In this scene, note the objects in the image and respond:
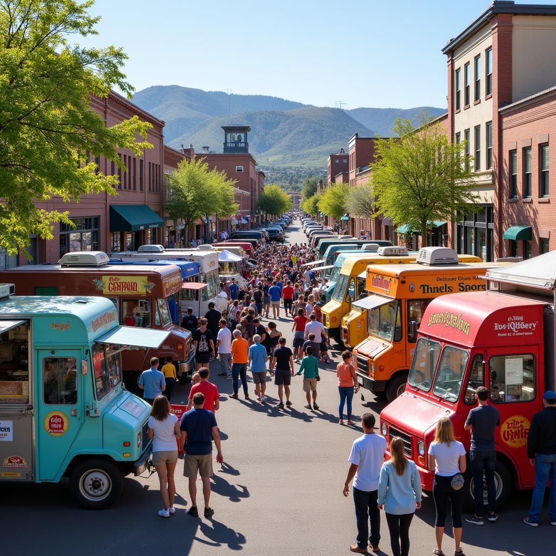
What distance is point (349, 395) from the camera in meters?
13.5

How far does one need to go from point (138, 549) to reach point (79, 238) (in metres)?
24.4

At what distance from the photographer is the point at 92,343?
9.44m

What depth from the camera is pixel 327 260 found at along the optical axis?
34.1 metres

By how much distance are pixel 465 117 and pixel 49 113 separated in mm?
26222

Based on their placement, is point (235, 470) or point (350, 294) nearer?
point (235, 470)

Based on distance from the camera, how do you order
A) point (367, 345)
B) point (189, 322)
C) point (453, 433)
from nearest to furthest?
point (453, 433) → point (367, 345) → point (189, 322)

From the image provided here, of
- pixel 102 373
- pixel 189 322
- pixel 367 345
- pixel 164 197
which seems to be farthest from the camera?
pixel 164 197

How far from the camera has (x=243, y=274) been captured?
116 ft

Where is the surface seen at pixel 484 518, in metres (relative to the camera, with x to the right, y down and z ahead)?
(2.75, 3.20, 8.96)

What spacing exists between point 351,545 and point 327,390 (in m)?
8.90

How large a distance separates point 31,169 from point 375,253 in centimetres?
1297

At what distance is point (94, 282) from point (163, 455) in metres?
8.62

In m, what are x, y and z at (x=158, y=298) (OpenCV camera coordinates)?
(-2.96, 0.52, 16.69)

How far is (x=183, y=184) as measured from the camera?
48031 millimetres

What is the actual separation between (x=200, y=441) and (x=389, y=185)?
2531 centimetres

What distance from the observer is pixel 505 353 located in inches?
370

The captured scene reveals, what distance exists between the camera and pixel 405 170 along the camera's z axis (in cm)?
3195

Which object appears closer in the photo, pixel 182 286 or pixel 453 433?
pixel 453 433

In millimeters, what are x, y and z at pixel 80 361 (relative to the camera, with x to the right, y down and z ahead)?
(-2737, 1152, 9305)

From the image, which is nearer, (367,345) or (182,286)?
(367,345)

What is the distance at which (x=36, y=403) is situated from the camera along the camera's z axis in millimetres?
9297

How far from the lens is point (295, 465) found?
11.1 meters
